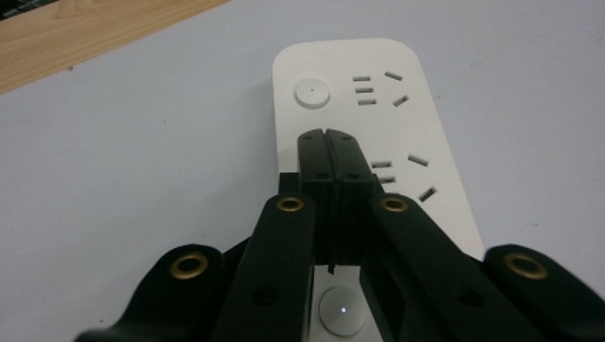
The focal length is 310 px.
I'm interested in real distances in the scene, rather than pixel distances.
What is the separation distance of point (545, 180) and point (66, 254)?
225 mm

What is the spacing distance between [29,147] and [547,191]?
0.261m

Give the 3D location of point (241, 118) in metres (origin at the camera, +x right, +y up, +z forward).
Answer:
(-0.032, 0.028, 0.165)

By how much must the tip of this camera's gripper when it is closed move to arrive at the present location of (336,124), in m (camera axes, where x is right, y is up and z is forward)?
(0.009, 0.015, 0.022)

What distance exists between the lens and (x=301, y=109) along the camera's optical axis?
0.441 ft

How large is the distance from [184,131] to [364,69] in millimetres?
96

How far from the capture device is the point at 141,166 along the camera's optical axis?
153 mm

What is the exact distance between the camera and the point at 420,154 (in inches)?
4.85

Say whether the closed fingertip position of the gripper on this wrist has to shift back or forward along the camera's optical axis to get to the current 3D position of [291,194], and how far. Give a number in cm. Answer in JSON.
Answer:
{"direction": "back", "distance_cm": 2.8}

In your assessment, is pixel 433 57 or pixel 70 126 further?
pixel 433 57

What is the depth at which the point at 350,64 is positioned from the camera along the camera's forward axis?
0.473ft

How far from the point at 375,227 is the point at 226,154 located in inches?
4.02

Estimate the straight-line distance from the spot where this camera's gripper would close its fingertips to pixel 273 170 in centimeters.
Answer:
4.7

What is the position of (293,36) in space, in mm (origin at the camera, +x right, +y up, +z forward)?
(-6, 86, 196)

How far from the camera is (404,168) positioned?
121 millimetres

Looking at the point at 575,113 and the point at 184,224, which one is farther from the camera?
the point at 575,113

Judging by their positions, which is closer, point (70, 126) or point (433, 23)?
point (70, 126)

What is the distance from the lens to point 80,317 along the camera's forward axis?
12.3 cm

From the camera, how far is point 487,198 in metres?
0.147

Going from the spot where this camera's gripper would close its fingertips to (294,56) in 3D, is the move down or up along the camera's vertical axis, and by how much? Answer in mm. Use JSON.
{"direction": "up", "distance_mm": 50}

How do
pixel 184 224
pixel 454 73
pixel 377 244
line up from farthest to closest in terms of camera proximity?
pixel 454 73, pixel 184 224, pixel 377 244

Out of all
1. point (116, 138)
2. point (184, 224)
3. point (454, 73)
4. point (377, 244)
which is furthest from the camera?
point (454, 73)

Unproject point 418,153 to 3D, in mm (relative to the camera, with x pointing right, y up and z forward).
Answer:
(46, 7, 123)

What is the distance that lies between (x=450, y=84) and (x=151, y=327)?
18.5cm

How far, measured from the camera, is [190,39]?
194mm

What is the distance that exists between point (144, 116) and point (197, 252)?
0.130 metres

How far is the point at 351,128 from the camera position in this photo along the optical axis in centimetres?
12.9
